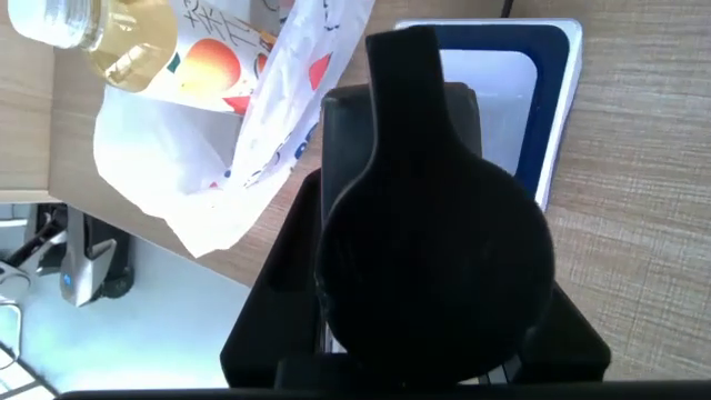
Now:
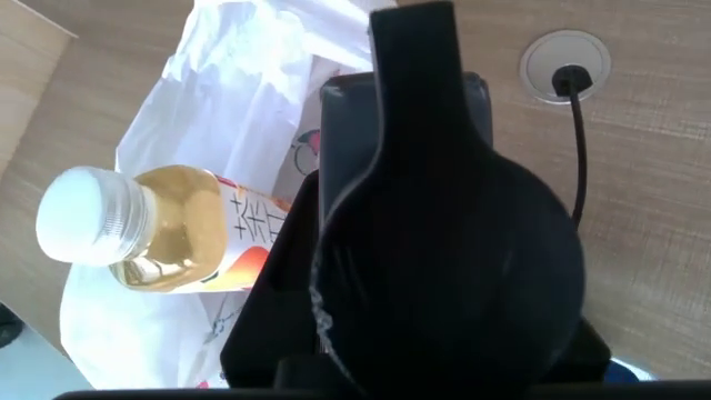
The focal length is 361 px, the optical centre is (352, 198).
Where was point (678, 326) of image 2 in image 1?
[643, 19]
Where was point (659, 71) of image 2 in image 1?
out of view
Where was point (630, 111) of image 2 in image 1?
out of view
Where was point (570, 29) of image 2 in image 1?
out of view
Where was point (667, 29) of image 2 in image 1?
out of view
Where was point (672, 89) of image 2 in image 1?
out of view
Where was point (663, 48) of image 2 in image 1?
out of view
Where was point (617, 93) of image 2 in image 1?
out of view
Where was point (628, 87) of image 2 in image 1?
out of view
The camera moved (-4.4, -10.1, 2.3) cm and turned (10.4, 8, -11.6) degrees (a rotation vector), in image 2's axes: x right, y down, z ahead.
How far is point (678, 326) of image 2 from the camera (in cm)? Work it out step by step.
In image 1: (643, 19)
Lens distortion: small
Corrected for the turn = (643, 19) rotated by (-10.4, -8, 11.6) degrees = (575, 154)
Parallax in y = 154 - 326 = -172 px
Pixels from centre = 154 - 198 = -44 px
Depth = (focal length * move down - pixels from centre * move ahead) / parallax = (361 * (-10.1) - (-44) * 2.3) / (-172) = (-3646.1 - (-101.2)) / (-172) = -3544.9 / (-172) = 20.6 cm
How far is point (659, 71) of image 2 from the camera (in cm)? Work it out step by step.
In image 1: out of view, so can't triangulate
Depth by eye ~ 24.0 cm
